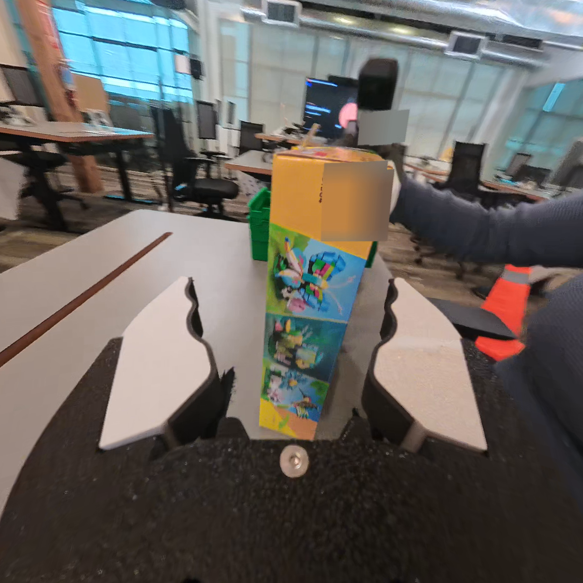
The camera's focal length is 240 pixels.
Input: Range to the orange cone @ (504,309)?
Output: 4.5 feet.
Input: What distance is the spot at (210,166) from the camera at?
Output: 7.9 feet.
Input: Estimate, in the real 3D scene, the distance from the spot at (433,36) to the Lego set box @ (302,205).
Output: 23.2 feet.
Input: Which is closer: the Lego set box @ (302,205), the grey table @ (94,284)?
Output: The Lego set box.
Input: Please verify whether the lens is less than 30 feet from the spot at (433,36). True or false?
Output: True.
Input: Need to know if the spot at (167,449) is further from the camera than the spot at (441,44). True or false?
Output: False.
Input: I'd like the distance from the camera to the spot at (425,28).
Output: 14.9 feet.
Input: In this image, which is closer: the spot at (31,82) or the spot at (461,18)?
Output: The spot at (31,82).
